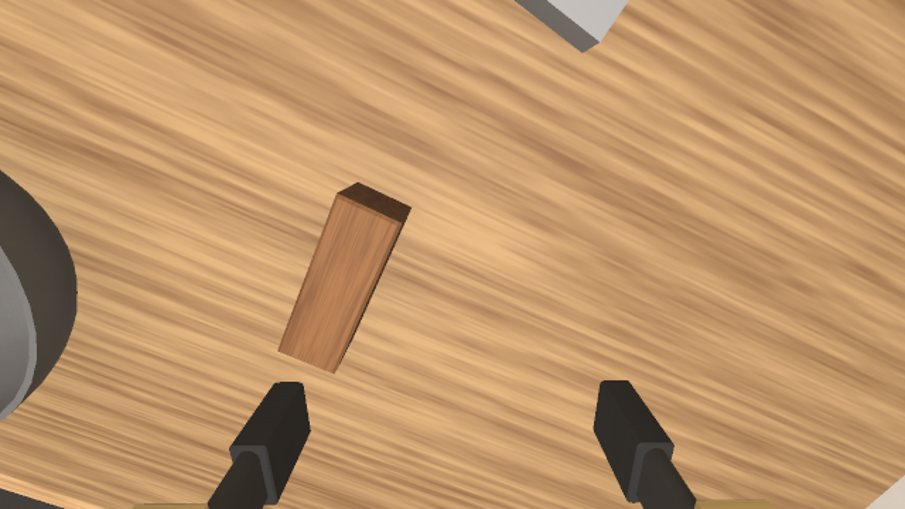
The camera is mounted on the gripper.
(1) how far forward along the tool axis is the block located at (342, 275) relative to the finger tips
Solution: 0.043 m
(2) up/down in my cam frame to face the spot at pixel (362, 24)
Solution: up
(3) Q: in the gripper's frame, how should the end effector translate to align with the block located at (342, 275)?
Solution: left: 0.048 m, up: 0.033 m
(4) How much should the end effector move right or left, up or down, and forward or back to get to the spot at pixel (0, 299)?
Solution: left: 0.251 m, up: 0.004 m, forward: 0.081 m
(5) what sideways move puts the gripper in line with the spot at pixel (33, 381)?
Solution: left: 0.184 m
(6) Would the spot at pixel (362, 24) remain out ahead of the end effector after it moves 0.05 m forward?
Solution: yes
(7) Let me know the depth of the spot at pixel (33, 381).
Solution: 0.162 m
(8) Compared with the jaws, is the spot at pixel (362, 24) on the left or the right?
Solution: left
